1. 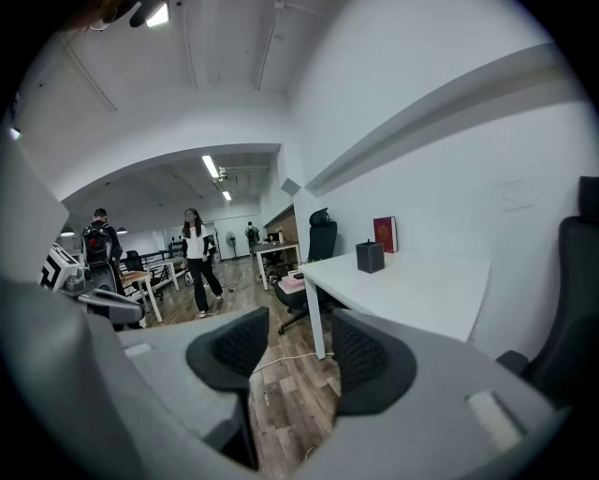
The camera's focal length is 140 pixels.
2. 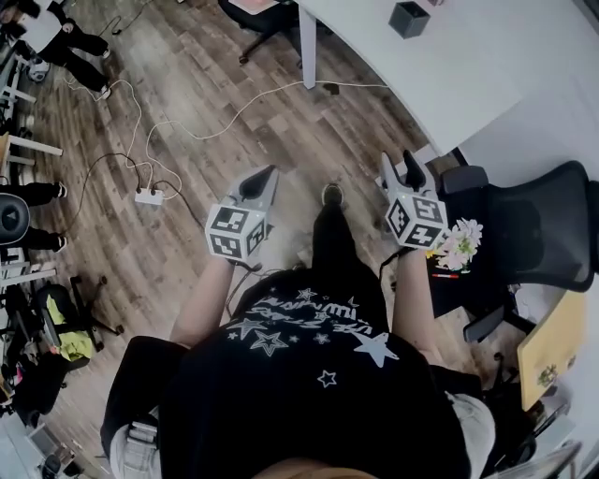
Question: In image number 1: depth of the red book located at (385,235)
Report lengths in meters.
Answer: 0.82m

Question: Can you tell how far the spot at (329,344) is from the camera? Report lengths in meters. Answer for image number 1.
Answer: 1.01m

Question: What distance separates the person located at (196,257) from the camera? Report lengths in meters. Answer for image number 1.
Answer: 1.84m

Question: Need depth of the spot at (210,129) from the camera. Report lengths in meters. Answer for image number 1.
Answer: 1.35m

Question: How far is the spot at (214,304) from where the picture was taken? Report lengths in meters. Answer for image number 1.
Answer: 1.99m

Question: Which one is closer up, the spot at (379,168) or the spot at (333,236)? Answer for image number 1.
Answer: the spot at (379,168)

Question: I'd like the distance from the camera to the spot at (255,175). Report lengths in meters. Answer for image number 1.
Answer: 4.35m

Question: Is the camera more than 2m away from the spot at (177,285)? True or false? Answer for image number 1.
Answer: true

